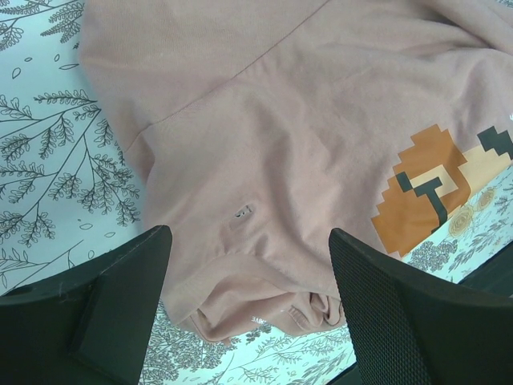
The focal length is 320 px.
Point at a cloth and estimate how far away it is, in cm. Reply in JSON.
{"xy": [275, 123], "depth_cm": 22.0}
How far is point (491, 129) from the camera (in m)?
0.21
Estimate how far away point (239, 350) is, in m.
0.30
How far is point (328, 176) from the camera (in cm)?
22.7
